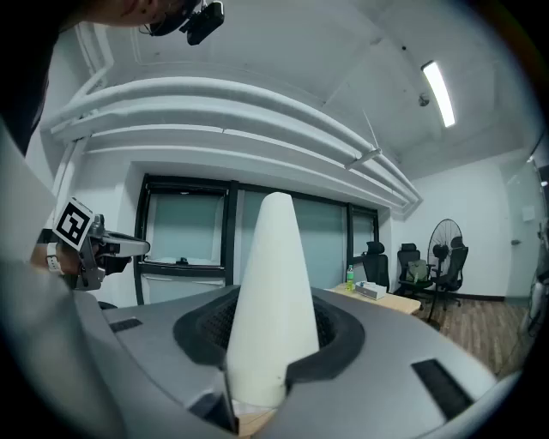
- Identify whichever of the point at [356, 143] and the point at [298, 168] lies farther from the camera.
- The point at [298, 168]
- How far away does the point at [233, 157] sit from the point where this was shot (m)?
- Roughly 1.00 m
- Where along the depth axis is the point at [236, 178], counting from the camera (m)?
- Roughly 1.18 m
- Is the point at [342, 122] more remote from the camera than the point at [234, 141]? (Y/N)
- Y
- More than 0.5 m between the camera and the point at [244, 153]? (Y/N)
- Y
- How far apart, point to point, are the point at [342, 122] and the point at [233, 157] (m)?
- Roughly 1.96 m
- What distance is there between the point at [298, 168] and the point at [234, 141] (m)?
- Roughly 0.65 m
